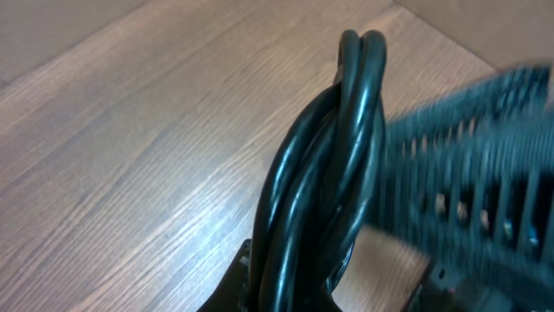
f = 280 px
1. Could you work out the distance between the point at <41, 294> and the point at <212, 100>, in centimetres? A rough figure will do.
Somewhere around 38 centimetres.
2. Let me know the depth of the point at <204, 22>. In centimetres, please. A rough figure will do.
Its depth is about 59 centimetres.
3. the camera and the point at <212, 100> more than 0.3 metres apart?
yes
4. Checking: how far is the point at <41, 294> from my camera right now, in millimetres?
I'd estimate 382 millimetres.
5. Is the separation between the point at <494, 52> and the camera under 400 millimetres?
no
